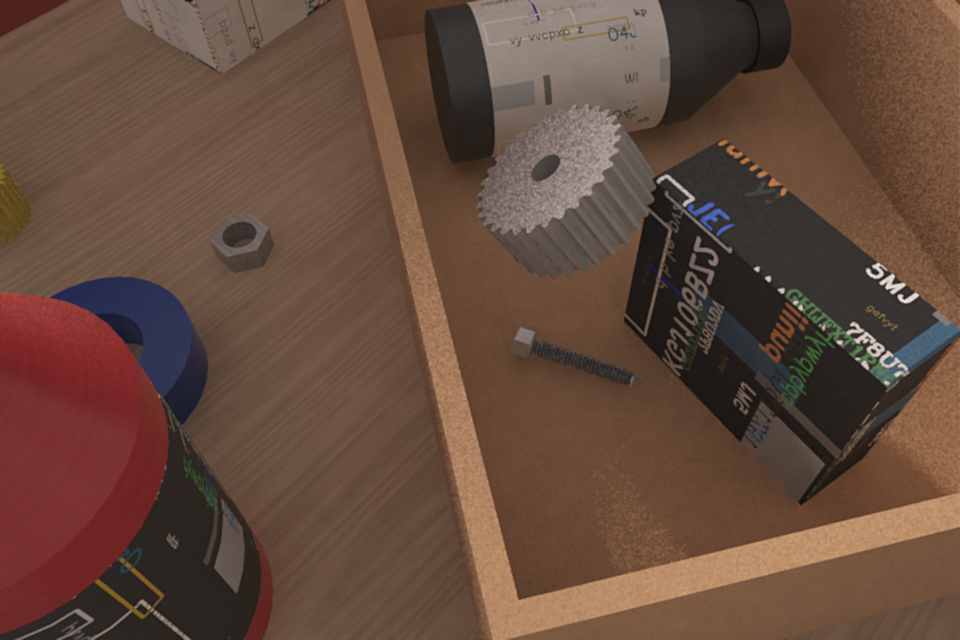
Seen from the camera, the bottle at pixel 589,61 lies at a depth of 31 cm.
Comparing the box at pixel 777,319 and the bolt at pixel 567,357, the smaller distance from the camera belongs to the box.
The range offset of the surface at 879,88 beyond the surface at 902,435 is 5 cm.
The distance from the camera to the gear at pixel 572,198 is 22 cm.
The surface at 94,363 has a depth from the camera of 16 cm.
Measured from the camera, the surface at 253,565 is 23 cm away.
The surface at 101,40 is at a depth of 40 cm.
